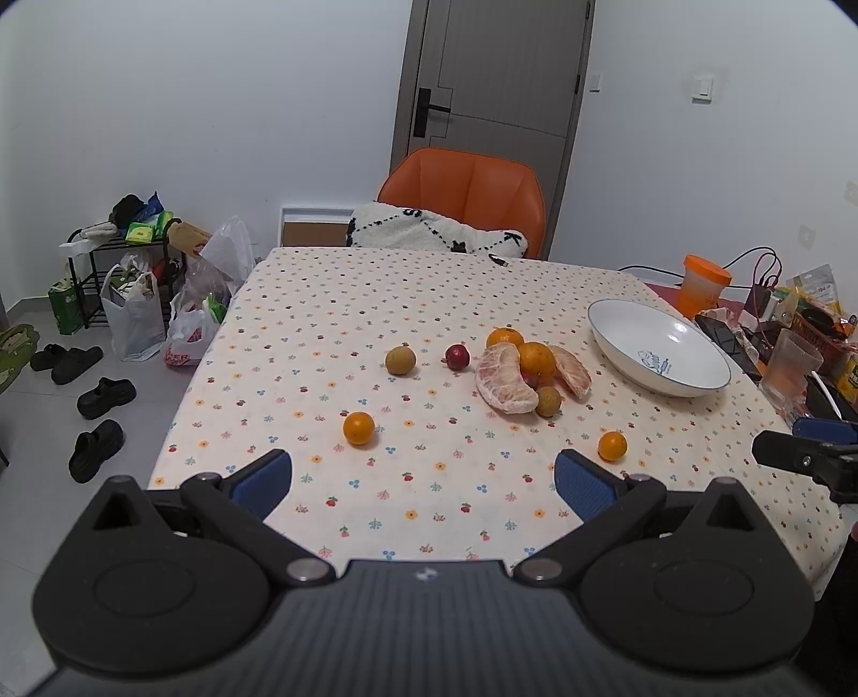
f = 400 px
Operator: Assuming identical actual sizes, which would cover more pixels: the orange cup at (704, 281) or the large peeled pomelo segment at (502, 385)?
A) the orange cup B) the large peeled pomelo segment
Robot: B)
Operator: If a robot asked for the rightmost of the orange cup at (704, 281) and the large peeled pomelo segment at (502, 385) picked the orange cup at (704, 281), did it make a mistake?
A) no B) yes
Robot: A)
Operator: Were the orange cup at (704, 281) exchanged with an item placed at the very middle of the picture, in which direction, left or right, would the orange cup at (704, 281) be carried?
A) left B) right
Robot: A)
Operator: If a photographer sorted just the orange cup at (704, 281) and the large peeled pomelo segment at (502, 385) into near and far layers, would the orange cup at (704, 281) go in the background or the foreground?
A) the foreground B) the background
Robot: B)
